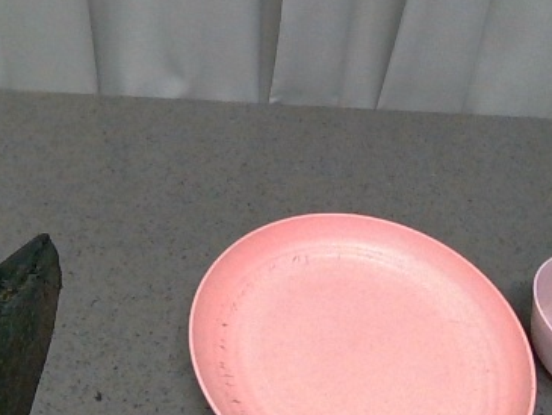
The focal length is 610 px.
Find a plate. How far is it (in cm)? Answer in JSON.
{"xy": [362, 358], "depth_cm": 41.0}
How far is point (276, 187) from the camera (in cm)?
57.6
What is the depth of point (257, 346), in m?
0.41
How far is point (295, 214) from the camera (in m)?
0.54
